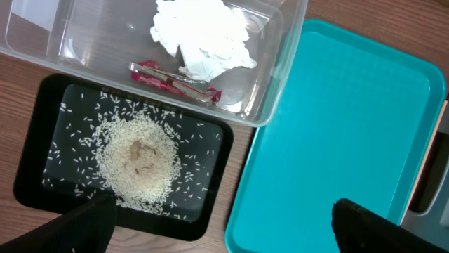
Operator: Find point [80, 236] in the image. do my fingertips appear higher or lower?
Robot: In the image, the fingertips appear higher than point [80, 236].
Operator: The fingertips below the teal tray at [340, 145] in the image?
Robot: Yes.
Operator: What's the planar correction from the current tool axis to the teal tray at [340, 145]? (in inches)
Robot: Aligning the claw with the teal tray at [340, 145] in the gripper's frame takes 7.9 inches to the right and 5.1 inches down.
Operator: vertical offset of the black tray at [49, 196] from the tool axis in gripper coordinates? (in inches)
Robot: The up/down move of the end effector in its own frame that lines it up with the black tray at [49, 196] is 6.8 inches down.
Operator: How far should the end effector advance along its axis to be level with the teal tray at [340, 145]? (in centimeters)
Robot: To be level with the teal tray at [340, 145], the gripper must still advance 27.0 centimeters.
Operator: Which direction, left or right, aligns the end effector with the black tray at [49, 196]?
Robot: The black tray at [49, 196] is positioned to the gripper's left.
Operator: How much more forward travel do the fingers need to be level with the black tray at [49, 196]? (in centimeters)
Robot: In the gripper's forward direction, the gap from the tips to the black tray at [49, 196] measures 19.0 centimeters.
